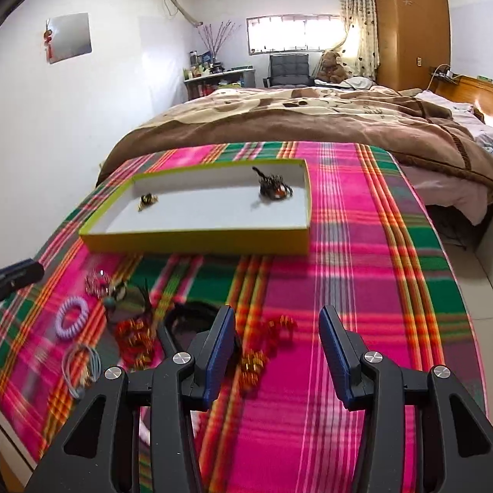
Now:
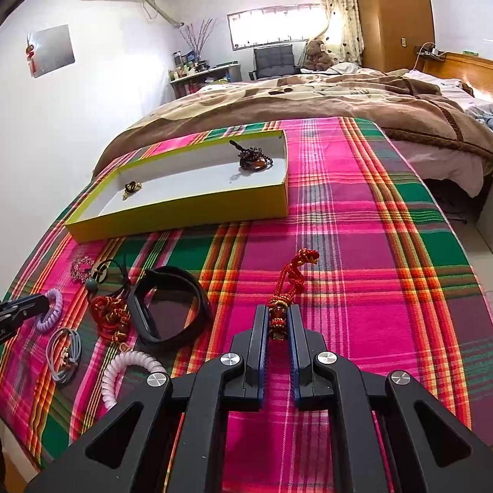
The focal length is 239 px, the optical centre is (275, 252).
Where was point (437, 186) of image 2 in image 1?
[441, 210]
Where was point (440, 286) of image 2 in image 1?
[439, 333]
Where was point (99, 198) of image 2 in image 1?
[114, 207]
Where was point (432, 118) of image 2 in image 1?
[443, 145]
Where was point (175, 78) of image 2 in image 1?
[189, 78]
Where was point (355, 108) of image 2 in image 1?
[369, 130]
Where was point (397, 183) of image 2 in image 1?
[409, 226]
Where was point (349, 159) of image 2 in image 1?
[365, 195]
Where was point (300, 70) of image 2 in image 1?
[314, 81]
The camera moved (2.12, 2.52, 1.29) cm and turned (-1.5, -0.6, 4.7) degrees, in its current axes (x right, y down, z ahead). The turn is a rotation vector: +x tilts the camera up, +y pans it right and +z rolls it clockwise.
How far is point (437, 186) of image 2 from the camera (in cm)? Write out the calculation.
In image 1: (441, 210)
Lens distortion: too large to triangulate
Estimated depth ≈ 94.6 cm
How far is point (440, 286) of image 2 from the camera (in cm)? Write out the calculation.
In image 1: (439, 333)
Lens distortion: too large to triangulate
Estimated depth ≈ 13.4 cm
